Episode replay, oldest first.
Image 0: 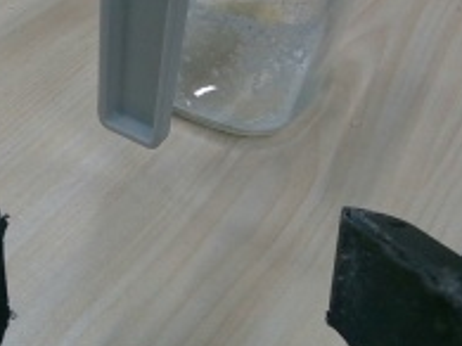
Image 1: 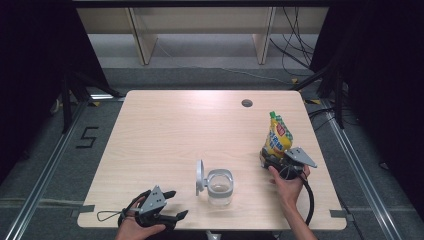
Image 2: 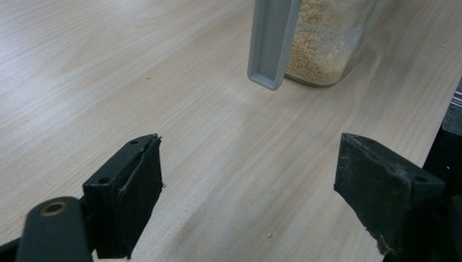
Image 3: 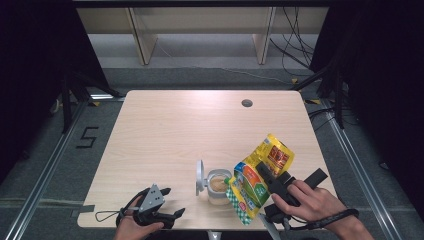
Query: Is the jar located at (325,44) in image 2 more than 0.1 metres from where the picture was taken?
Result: Yes.
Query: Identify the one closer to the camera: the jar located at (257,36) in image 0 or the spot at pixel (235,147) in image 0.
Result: That would be the jar located at (257,36) in image 0.
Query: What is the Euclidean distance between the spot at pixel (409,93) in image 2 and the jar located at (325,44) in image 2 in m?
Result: About 0.081 metres apart.
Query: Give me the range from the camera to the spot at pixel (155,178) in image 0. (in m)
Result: That's 0.173 metres.
